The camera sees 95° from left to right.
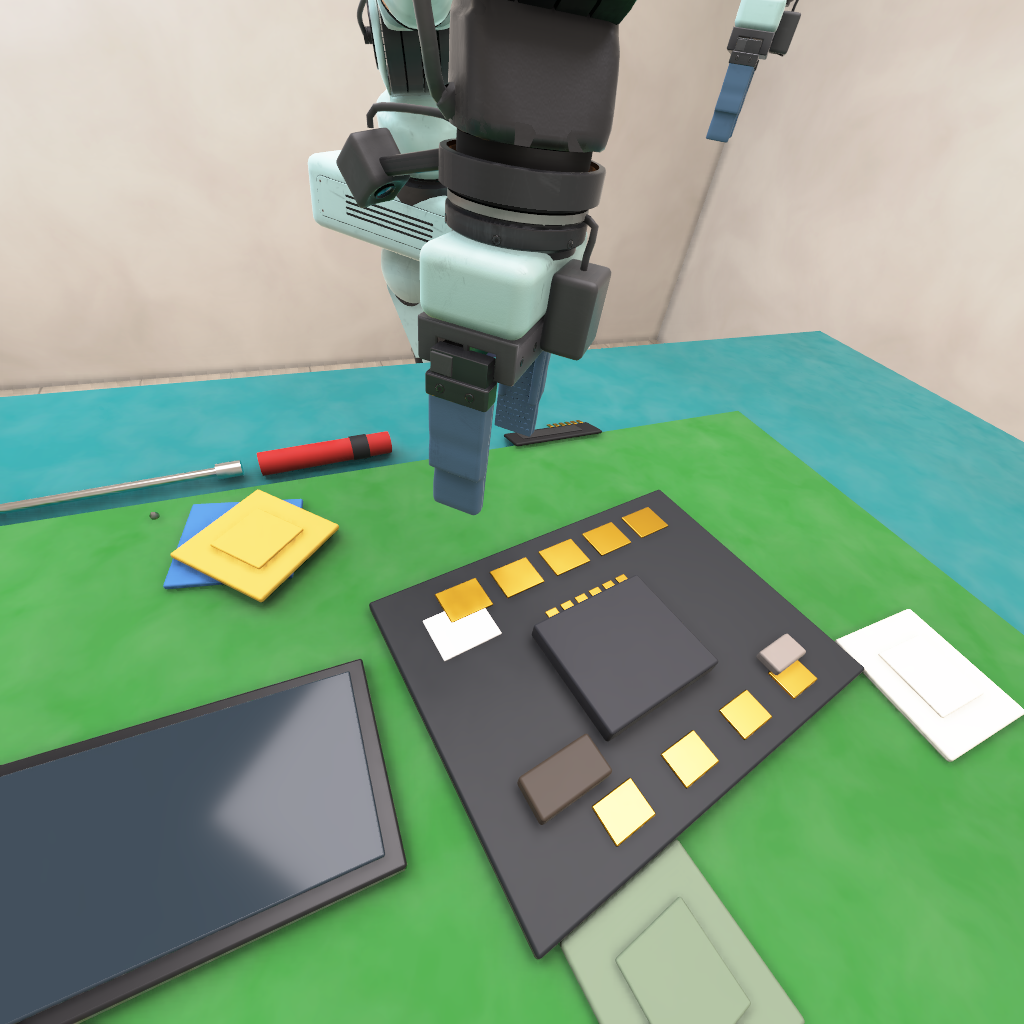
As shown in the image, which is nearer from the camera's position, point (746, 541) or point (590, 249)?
point (590, 249)

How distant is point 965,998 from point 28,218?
90.77 inches

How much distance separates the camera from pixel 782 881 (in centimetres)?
25.5

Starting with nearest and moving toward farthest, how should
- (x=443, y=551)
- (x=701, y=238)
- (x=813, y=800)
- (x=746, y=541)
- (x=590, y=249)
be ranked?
(x=590, y=249)
(x=813, y=800)
(x=443, y=551)
(x=746, y=541)
(x=701, y=238)

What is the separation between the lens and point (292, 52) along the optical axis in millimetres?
1375

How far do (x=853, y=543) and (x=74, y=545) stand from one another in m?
0.672

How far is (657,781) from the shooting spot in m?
0.276

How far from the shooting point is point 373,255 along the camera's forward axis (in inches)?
71.65

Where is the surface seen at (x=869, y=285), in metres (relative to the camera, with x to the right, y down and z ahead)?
(1.261, -0.799, 1.661)

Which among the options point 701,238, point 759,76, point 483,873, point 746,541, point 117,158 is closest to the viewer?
point 483,873

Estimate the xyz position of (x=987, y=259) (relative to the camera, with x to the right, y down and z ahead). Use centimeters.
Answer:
(138.7, -73.7, 137.3)

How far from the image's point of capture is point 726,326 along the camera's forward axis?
7.330 feet

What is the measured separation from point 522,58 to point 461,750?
317mm

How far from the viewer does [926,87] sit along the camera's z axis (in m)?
1.422

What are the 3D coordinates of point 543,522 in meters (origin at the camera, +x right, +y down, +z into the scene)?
(0.029, 0.010, 0.430)

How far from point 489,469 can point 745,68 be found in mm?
589

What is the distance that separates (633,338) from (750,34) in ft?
6.949

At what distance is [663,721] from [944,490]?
522 mm

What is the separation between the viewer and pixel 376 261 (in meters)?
1.838

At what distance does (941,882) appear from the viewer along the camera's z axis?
0.264 m

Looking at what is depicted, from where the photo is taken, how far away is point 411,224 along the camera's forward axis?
712 mm

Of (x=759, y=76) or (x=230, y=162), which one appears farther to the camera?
(x=759, y=76)

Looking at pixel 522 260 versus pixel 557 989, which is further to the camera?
pixel 557 989
